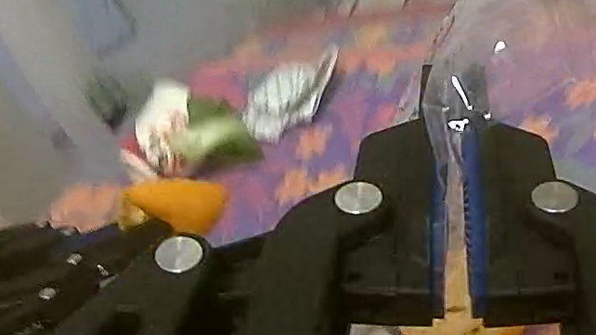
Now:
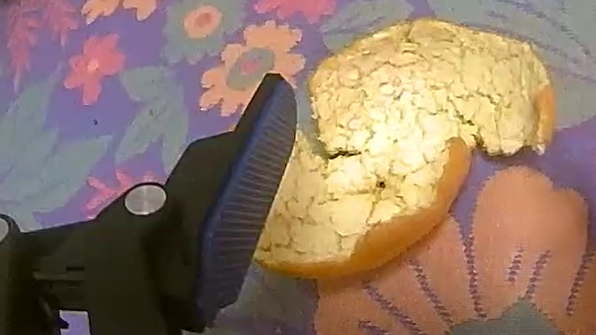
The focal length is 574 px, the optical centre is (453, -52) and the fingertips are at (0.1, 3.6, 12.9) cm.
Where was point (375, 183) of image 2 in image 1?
[471, 328]
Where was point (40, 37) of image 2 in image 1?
[241, 211]
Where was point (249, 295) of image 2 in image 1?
out of view
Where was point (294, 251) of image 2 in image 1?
out of view
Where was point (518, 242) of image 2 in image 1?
out of view
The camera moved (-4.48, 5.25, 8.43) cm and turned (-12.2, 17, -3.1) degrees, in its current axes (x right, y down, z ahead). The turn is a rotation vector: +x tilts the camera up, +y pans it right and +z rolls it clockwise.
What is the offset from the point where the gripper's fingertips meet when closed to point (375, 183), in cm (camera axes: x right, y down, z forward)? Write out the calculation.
In image 1: (471, 328)
Lens distortion: large, but it mostly cancels out here
With the camera's turn undone = (471, 328) rotated by (12.2, -17, 3.1) degrees = (288, 178)
Disparity in x = 288 - 375 = -87 px
Pixels from centre = 288 - 453 = -165 px
Depth = (focal length * move right - pixels from centre * move ahead) / disparity = (574 * (-4.48) - (-165) * 8.43) / (-87) = (-2571.52 - (-1390.95)) / (-87) = -1180.57 / (-87) = 13.6 cm
Right of the camera ~ -2.0 cm
Down from the camera ~ 6.0 cm
From the fingertips = (right, down, depth) - fingertips = (-2.0, 6.0, 13.6) - (0.1, 3.6, 12.9) = (-2.1, 2.4, 0.7) cm
If I closed now, would that point be between the fingertips? no
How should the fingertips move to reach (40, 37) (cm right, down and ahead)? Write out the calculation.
In image 1: (241, 211)
Lens distortion: too large to triangulate
Depth by eye ~ 22.6 cm
Right of the camera ~ -20.3 cm
Down from the camera ~ 4.4 cm
From the fingertips = (right, down, depth) - fingertips = (-20.3, 4.4, 22.6) - (0.1, 3.6, 12.9) = (-20.4, 0.8, 9.7) cm
If I closed now, would that point be between the fingertips? no
